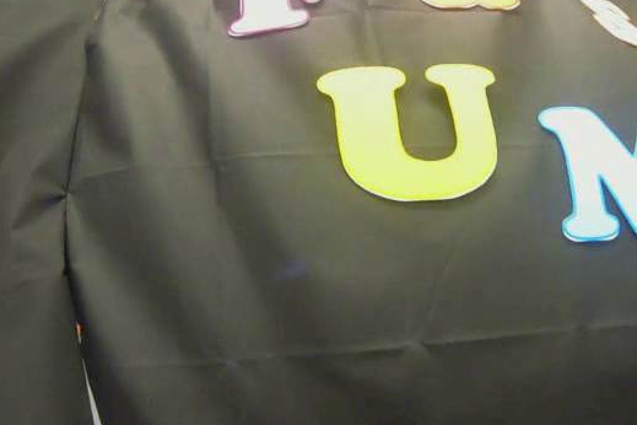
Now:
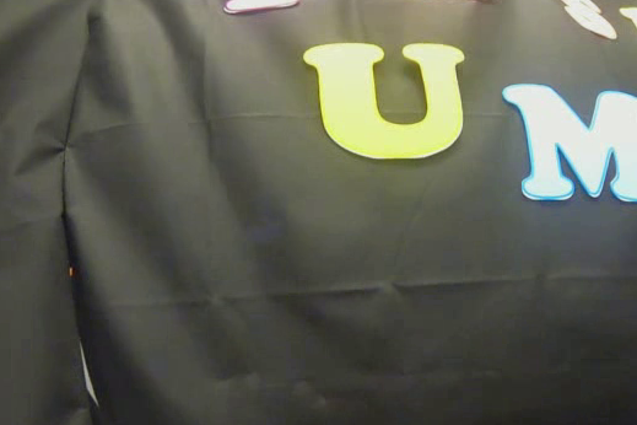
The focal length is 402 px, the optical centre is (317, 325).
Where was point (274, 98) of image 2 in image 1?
[287, 134]
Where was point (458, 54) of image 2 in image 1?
[487, 75]
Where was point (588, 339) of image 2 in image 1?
[630, 392]
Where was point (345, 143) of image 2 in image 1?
[367, 183]
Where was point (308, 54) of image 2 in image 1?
[322, 81]
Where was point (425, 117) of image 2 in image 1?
[454, 150]
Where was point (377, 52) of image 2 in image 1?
[398, 76]
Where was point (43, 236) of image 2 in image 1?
[46, 295]
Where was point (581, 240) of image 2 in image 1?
[626, 284]
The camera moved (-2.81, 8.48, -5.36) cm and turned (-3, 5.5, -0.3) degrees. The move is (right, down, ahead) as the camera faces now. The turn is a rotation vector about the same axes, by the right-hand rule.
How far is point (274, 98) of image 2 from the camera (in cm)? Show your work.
In image 1: (287, 134)
Lens distortion: too large to triangulate
Depth by eye ≈ 66.2 cm
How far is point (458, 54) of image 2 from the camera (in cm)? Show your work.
In image 1: (487, 75)
Lens distortion: too large to triangulate
Depth by eye ≈ 62.2 cm
